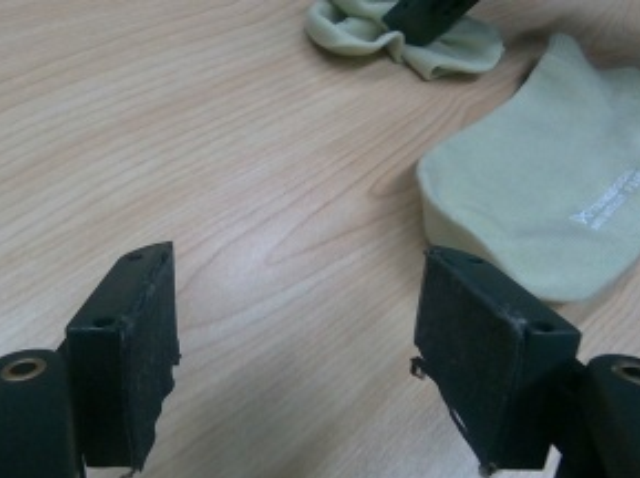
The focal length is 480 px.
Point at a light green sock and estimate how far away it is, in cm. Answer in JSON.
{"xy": [552, 182], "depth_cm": 18.9}
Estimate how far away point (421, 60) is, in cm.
21.9
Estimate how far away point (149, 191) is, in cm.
16.0
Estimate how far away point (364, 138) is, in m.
0.191
